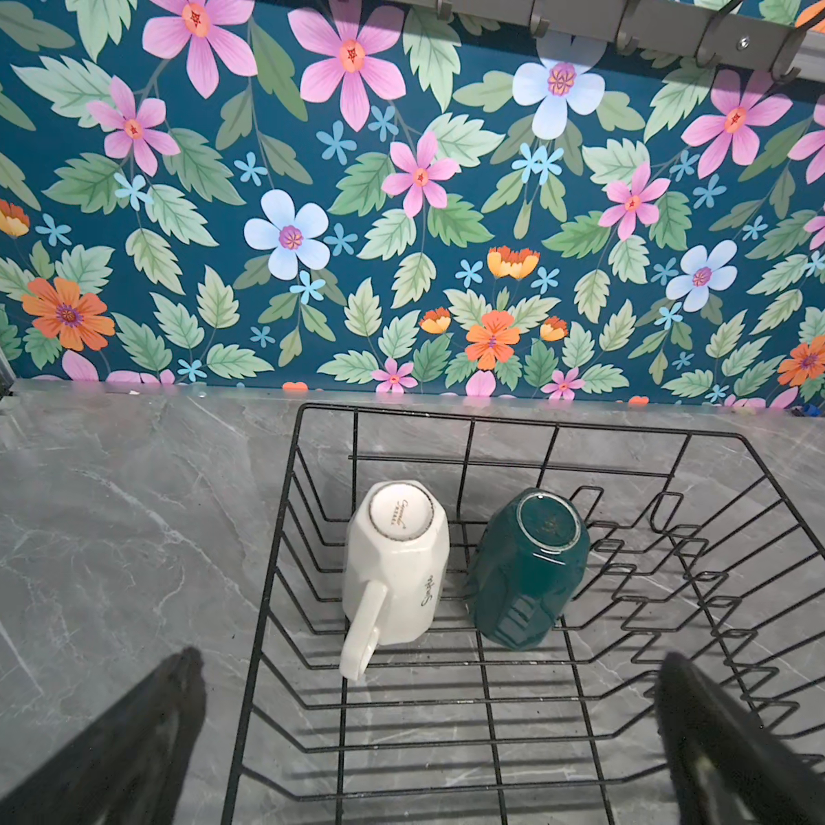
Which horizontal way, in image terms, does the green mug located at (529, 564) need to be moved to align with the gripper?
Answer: Left
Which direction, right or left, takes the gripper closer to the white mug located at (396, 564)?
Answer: Left
